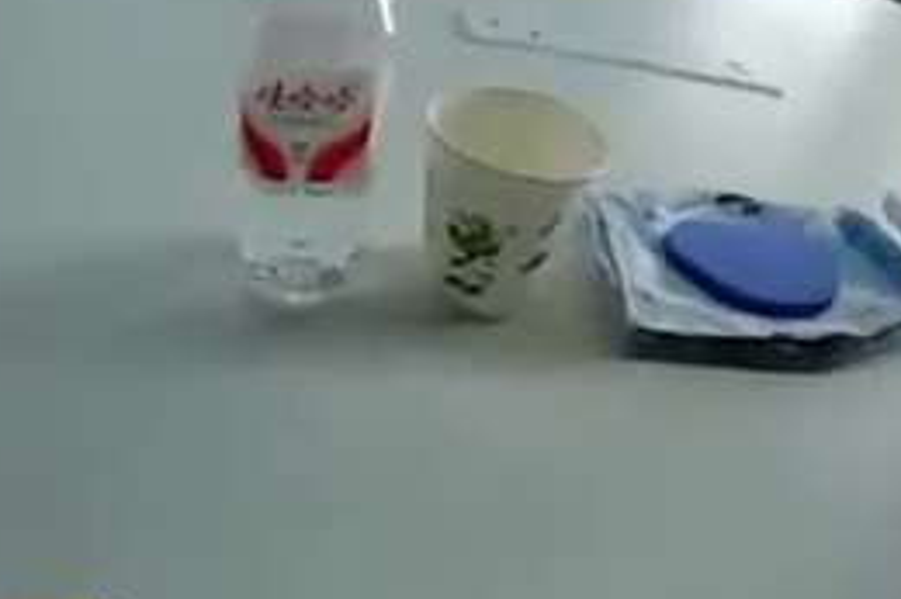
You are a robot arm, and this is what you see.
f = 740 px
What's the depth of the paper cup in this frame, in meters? 0.269 meters
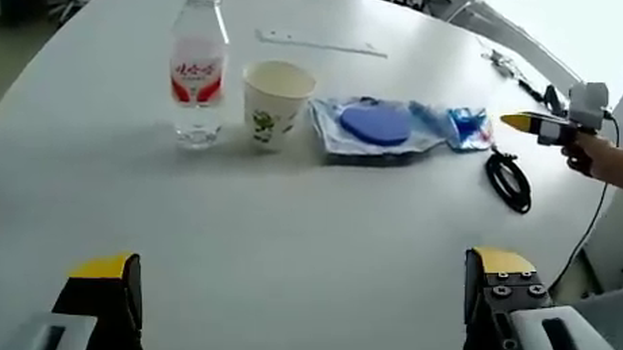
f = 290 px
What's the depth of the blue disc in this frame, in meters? 0.378 meters
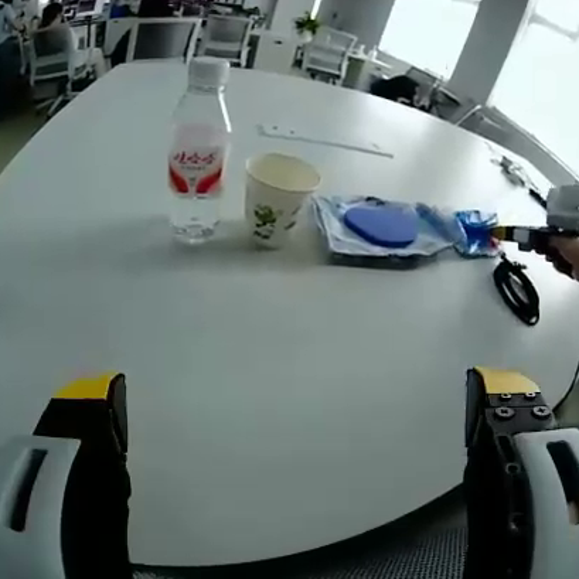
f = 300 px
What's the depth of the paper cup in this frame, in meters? 0.263 meters
